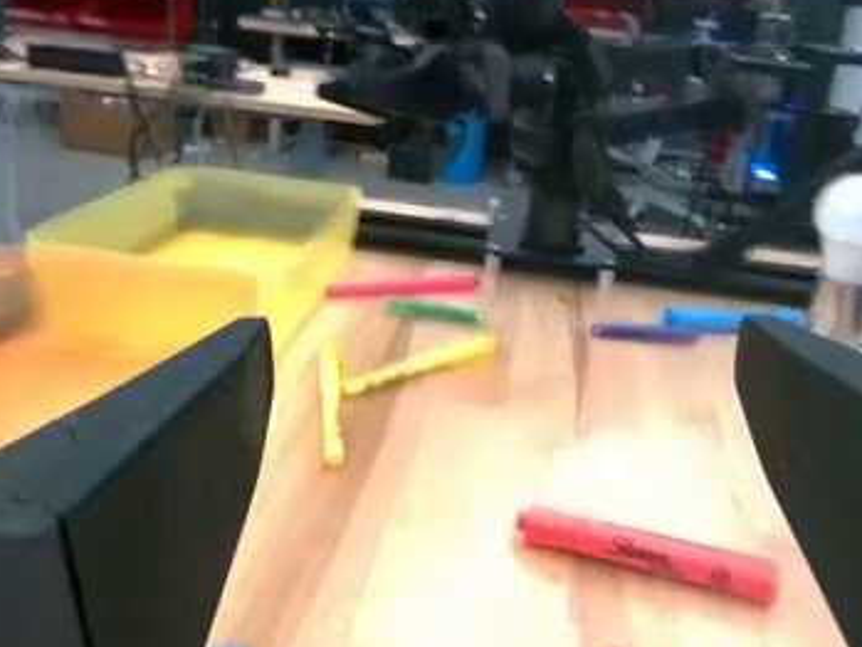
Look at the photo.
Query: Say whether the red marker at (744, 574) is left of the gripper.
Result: No.
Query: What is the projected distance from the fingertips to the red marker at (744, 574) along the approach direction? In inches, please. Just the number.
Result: 7.5
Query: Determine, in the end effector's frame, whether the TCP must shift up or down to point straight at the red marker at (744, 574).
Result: down
